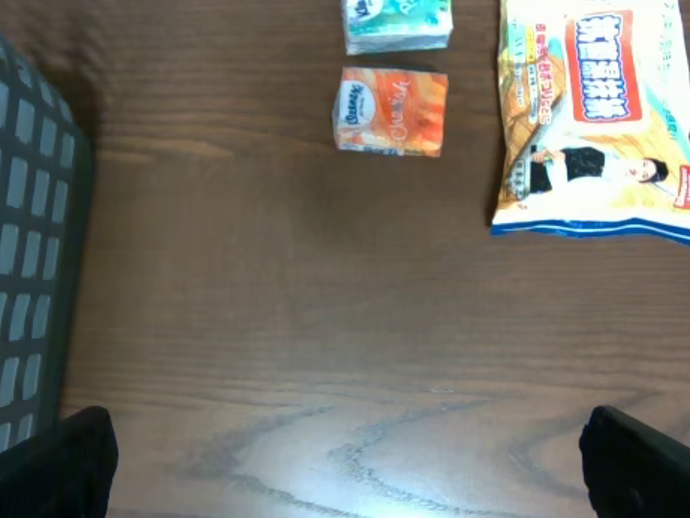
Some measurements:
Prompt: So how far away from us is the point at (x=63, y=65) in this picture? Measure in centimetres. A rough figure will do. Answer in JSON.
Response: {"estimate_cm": 37}

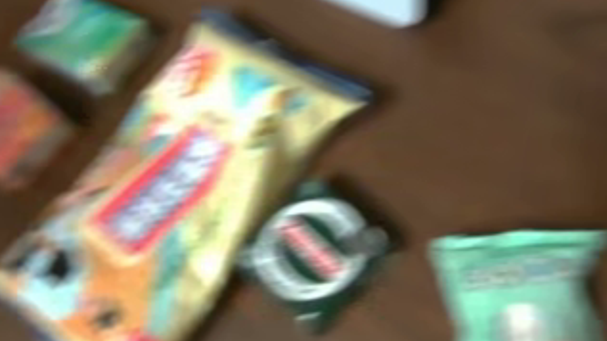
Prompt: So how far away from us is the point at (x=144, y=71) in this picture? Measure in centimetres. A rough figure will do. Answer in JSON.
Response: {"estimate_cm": 44}

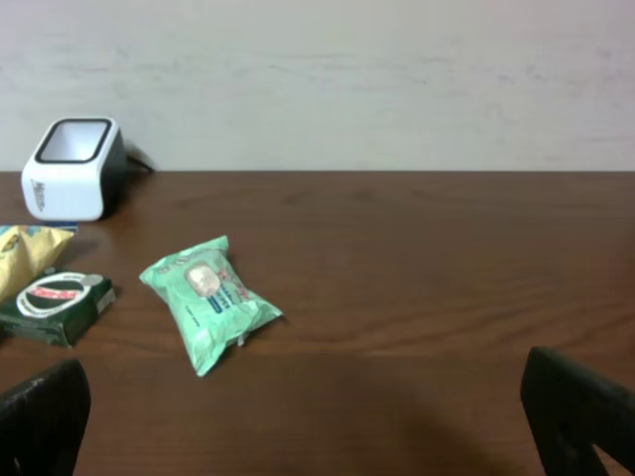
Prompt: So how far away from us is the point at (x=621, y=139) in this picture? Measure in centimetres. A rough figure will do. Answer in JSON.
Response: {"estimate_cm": 62}

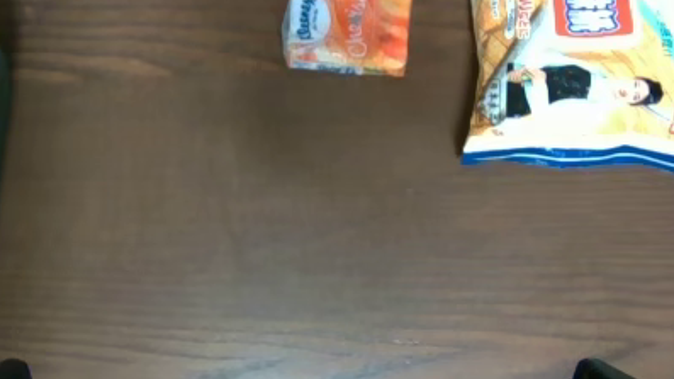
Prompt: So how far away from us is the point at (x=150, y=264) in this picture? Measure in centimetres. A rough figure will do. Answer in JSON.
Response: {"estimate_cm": 33}

